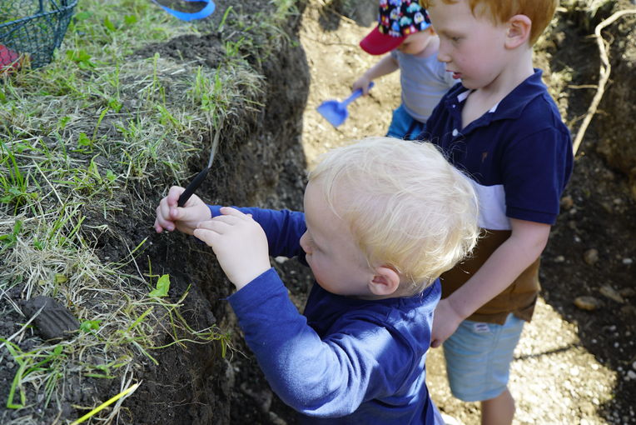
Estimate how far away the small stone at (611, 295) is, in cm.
345.3
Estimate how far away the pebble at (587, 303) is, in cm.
341.2
